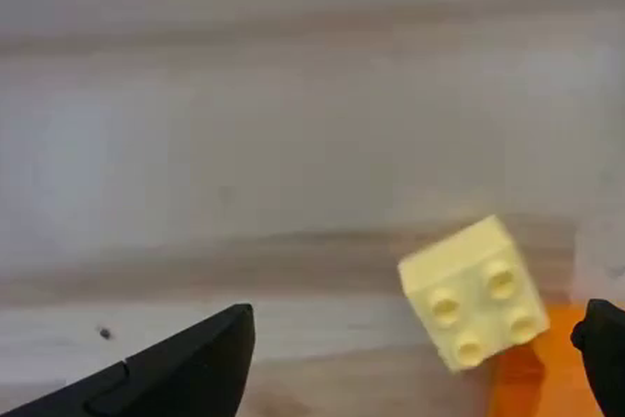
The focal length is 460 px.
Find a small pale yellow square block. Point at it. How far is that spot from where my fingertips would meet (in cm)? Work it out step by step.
Where the fingertips would meet: pixel (416, 321), depth ≈ 11.0 cm
Small pale yellow square block: pixel (469, 286), depth ≈ 11.9 cm
Ahead = object depth - fingertip depth = 11.9 - 11.0 = 0.9 cm
Right of the fingertips ≈ 1.5 cm
Down from the fingertips ≈ -0.7 cm
Distance = √(ahead² + right² + down²) = √(0.9² + 1.5² + (-0.7)²) = 1.9 cm
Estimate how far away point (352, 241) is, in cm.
13.4
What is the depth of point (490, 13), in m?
0.111
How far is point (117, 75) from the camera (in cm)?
11.2
